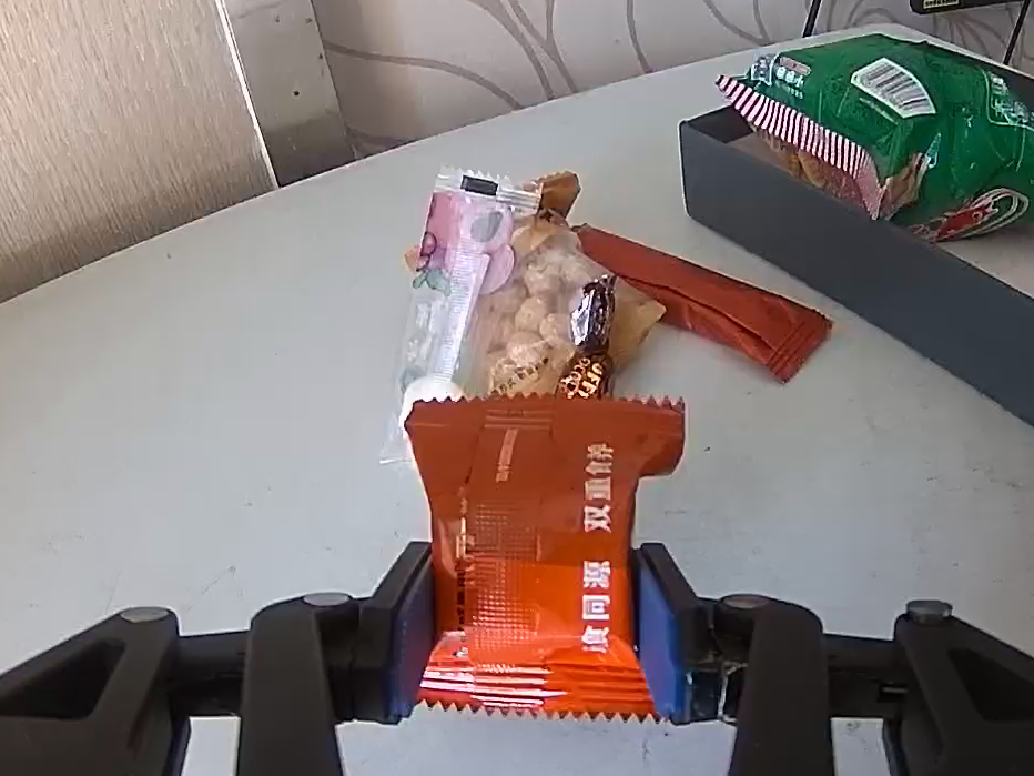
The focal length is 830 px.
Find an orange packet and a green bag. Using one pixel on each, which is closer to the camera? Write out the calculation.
Orange packet: at (529, 486), depth: about 14.7 cm
Green bag: at (912, 131), depth: about 23.8 cm
Comparison: 14.7 < 23.8
Closer to the camera: orange packet
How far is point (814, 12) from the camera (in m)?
0.573
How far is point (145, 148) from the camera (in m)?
0.455
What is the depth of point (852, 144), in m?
0.268
